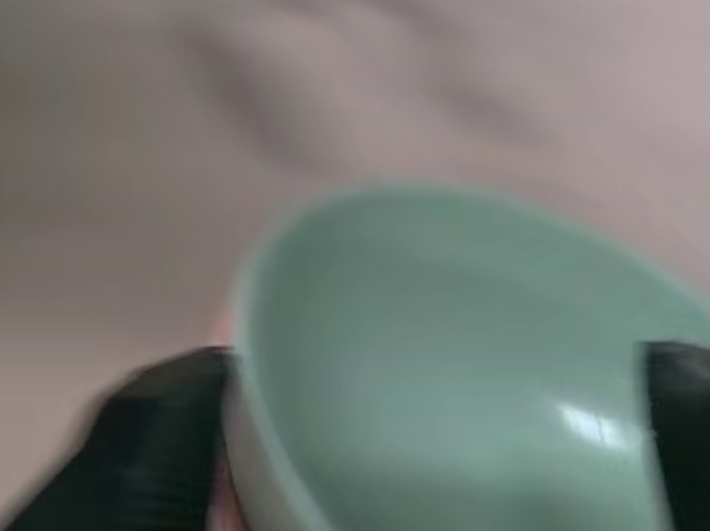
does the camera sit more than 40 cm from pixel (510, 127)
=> No
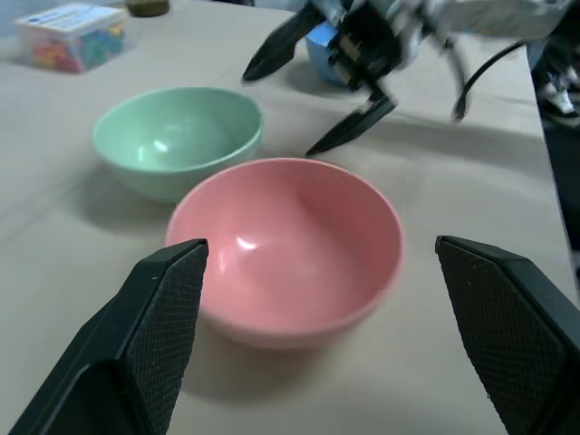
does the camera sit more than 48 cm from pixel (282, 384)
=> No
